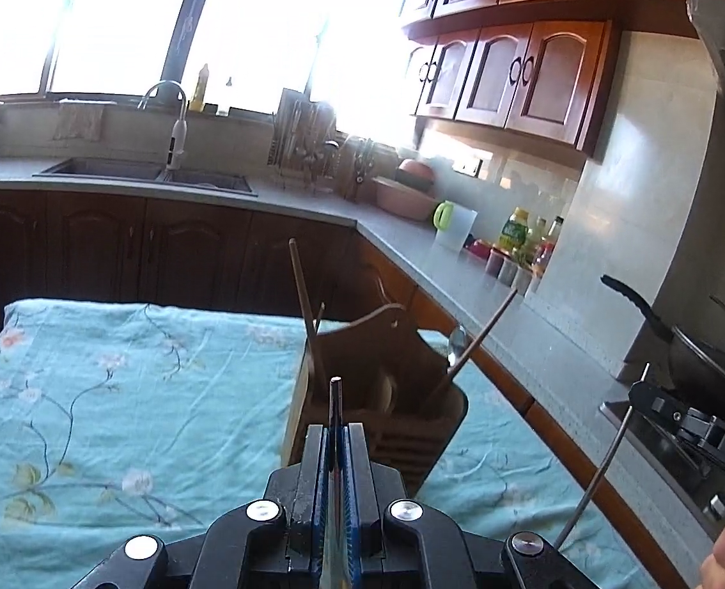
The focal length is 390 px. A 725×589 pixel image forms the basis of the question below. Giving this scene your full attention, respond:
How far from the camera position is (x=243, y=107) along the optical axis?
1.664 metres

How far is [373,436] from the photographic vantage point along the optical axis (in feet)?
1.054

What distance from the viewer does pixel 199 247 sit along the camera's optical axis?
1201 mm

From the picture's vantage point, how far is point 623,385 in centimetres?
73.7

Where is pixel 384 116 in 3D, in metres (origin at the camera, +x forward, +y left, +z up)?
(1.950, -0.129, 0.950)

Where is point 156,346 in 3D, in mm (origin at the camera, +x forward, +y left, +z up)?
(471, 273, -65)

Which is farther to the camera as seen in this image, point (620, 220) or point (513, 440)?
point (620, 220)

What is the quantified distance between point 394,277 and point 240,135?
985 mm

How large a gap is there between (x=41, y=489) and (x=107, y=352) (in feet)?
0.749

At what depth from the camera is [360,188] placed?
172.0 centimetres

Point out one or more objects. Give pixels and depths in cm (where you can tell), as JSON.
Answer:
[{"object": "slatted wooden utensil holder", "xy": [382, 401], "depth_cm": 31.7}, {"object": "thin metal chopstick", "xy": [335, 492]}]

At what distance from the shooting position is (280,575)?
60 millimetres

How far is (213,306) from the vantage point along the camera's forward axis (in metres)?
1.311

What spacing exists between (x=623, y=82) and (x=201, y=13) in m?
1.724

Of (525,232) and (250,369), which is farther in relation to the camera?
(525,232)

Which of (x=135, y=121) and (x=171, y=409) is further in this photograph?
(x=135, y=121)

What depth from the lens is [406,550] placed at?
0.068 meters

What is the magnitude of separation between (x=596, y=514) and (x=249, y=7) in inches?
85.15
